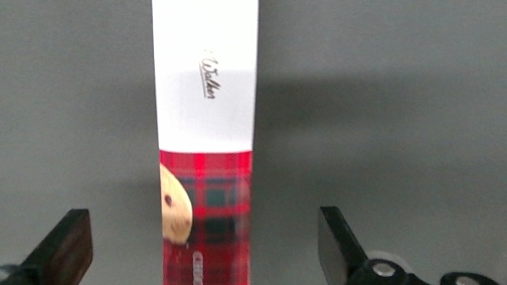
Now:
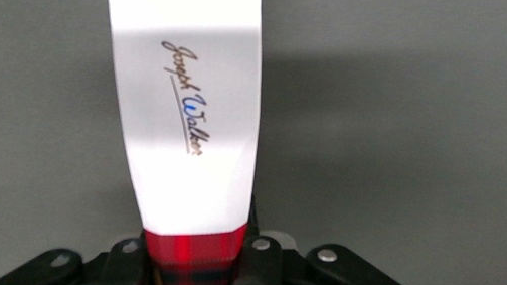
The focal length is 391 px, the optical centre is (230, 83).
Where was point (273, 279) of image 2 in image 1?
on the gripper
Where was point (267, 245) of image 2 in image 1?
on the gripper
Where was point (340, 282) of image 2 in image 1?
on the gripper
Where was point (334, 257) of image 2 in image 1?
on the gripper
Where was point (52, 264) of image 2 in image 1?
on the gripper
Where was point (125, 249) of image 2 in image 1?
on the gripper
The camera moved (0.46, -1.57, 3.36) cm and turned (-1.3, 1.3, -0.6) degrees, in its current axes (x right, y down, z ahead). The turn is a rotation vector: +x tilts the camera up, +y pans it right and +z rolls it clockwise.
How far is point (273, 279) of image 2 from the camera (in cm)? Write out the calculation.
Match in image 1: it moves with the camera, so can't triangulate
Depth by eye ≈ 9.5 cm
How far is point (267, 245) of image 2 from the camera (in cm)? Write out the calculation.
Match in image 1: it moves with the camera, so can't triangulate
Depth by eye ≈ 11.5 cm
